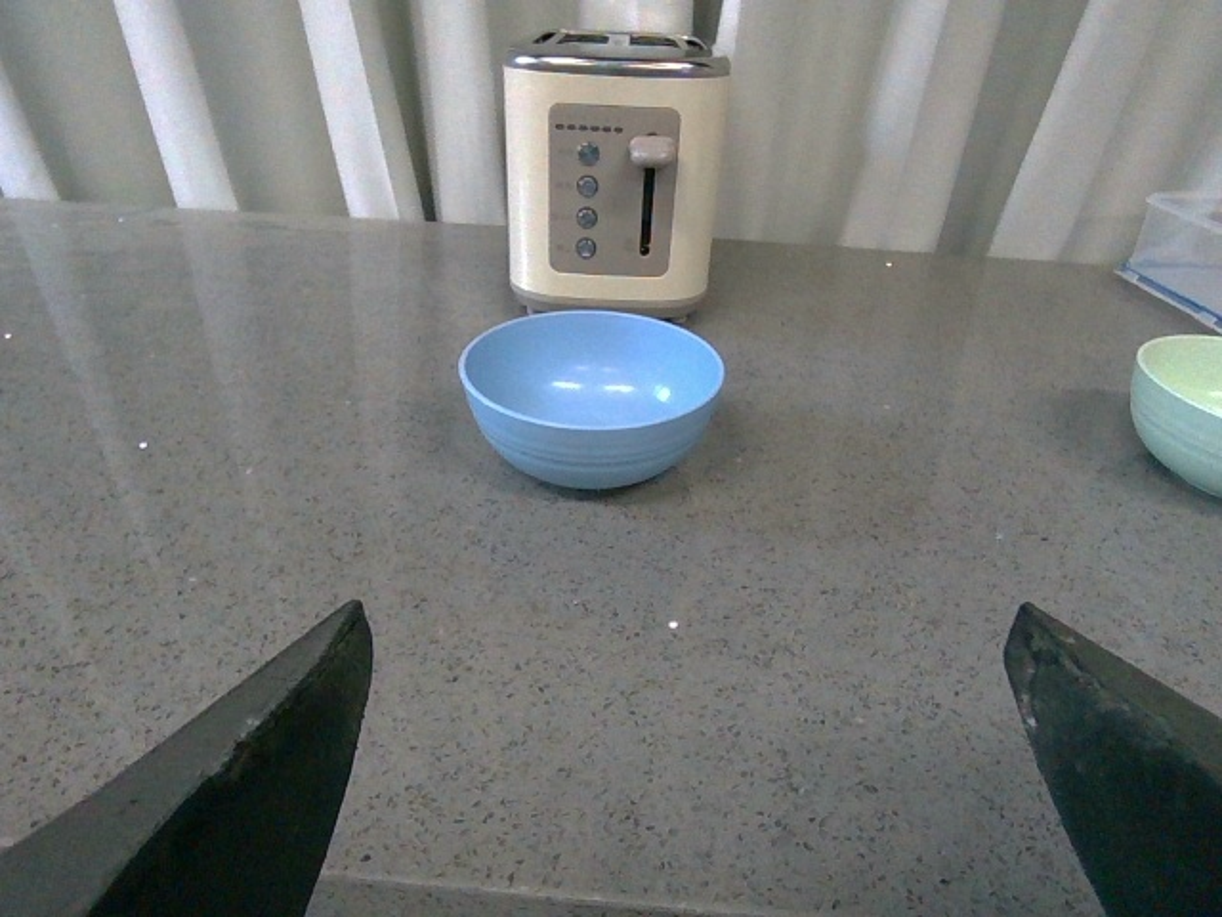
Check whether the width of the blue bowl @ (592, 398) is under 5 cm. True or false? false
Please determine how far apart the green bowl @ (1180, 411) and the blue bowl @ (592, 398) are. Give it in centimetres. A rough figure will do. Digits only. 31
depth of the blue bowl @ (592, 398)
Give it in centimetres. A rough figure will do. Digits only. 45
